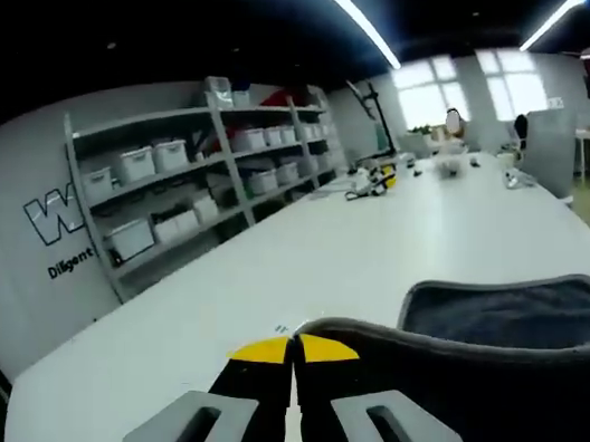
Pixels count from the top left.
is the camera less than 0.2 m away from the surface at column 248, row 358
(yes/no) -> Yes.
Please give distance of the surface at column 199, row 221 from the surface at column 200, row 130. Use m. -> 1.25 m.
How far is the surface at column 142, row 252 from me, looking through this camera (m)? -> 1.72 m.
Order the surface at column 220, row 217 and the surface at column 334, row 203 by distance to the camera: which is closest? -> The surface at column 334, row 203.
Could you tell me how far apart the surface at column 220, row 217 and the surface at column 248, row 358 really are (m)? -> 2.43 m.
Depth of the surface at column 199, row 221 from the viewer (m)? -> 2.37 m.
